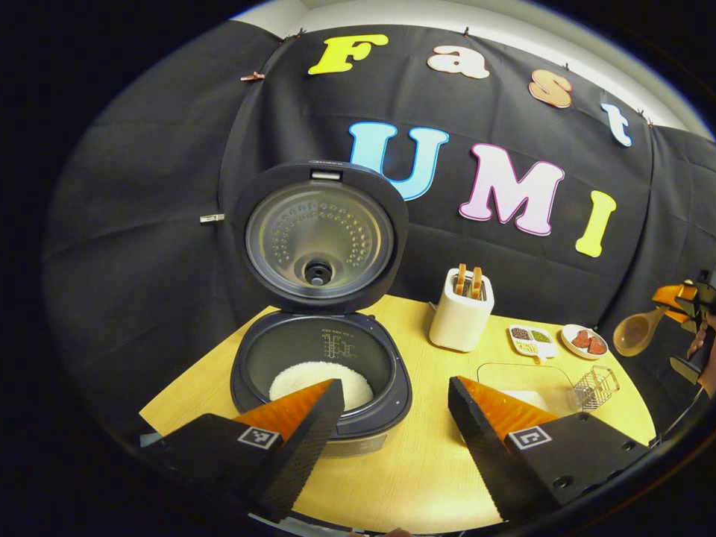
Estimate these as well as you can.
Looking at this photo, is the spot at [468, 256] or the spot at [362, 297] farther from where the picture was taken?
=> The spot at [468, 256].
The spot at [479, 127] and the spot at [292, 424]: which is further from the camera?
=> The spot at [479, 127].
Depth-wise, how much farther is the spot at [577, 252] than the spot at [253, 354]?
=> About 12 in.
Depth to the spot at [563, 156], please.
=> About 20 in.
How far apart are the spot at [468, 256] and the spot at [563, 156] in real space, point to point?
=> About 23 in.
